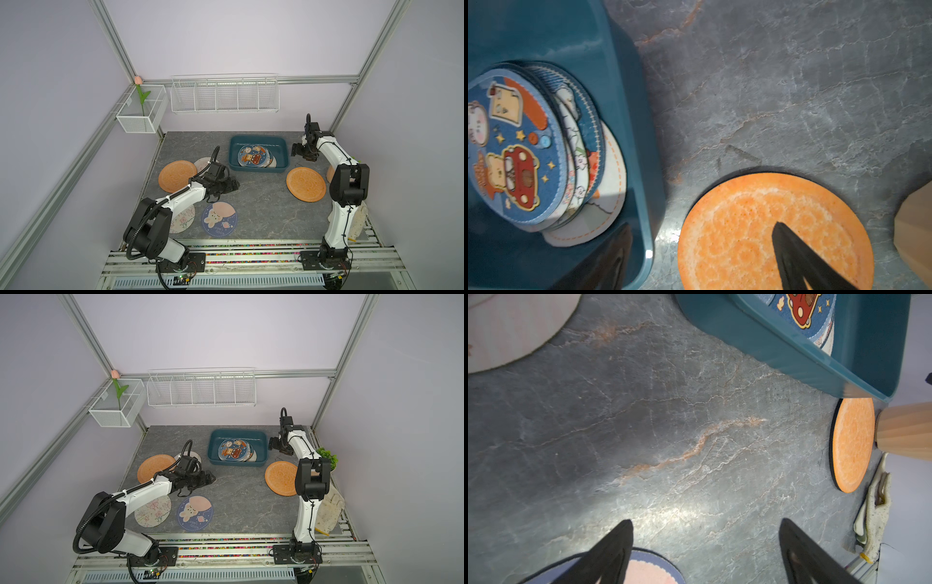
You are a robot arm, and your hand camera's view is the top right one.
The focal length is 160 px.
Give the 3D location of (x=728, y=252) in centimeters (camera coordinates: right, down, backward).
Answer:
(3.3, 12.2, -19.2)

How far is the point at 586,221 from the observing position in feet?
0.69

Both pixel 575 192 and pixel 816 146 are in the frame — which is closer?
pixel 816 146

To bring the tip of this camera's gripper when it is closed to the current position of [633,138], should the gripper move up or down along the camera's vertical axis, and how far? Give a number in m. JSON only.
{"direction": "up", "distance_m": 0.053}

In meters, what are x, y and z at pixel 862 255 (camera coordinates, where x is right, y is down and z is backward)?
(0.168, 0.110, -0.167)

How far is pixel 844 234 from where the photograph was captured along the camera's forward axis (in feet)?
0.55

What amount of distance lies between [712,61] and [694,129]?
0.07m

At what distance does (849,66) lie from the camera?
0.15 meters

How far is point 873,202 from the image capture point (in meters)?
0.16

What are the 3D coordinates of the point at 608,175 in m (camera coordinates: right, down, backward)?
(-0.113, 0.038, -0.201)

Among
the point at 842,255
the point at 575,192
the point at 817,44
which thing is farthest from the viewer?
the point at 575,192

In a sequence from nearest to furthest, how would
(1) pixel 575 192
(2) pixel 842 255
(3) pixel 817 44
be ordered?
(3) pixel 817 44
(2) pixel 842 255
(1) pixel 575 192

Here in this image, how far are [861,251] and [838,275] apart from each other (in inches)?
6.42

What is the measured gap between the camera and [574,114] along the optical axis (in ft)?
0.61

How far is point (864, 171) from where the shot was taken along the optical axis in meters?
0.16

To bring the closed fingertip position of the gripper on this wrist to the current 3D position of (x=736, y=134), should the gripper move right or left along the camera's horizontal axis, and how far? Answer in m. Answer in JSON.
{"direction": "right", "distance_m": 0.039}

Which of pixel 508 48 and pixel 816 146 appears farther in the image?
pixel 508 48

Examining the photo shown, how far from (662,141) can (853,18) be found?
8.24 inches

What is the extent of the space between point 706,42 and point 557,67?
0.18m

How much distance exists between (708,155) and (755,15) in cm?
13.4

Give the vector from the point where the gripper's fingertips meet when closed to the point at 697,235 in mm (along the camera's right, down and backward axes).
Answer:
(-4, 53, -98)

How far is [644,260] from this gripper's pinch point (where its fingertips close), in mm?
63

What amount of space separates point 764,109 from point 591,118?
192 mm

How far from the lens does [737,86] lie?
16.5 centimetres

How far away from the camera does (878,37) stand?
142 mm

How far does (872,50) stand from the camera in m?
0.14

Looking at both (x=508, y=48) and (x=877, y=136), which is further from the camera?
(x=508, y=48)
